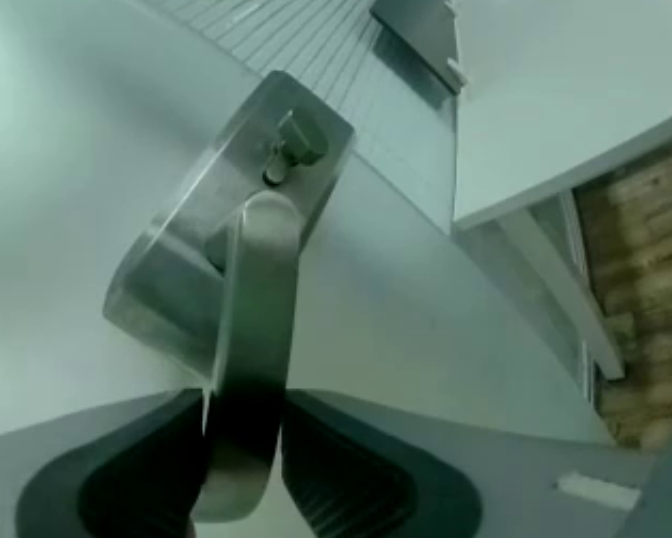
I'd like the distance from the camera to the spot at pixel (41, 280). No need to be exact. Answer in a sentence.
Measured from the camera, the spot at pixel (41, 280) is 152 mm away.

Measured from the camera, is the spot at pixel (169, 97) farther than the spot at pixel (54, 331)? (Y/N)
Y

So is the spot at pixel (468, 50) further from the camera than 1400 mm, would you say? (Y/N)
N

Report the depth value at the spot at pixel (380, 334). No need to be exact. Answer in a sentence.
In camera coordinates, the spot at pixel (380, 334) has a depth of 344 mm.

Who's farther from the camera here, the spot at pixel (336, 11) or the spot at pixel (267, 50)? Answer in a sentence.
Of the spot at pixel (336, 11) and the spot at pixel (267, 50), the more distant from the viewpoint is the spot at pixel (336, 11).

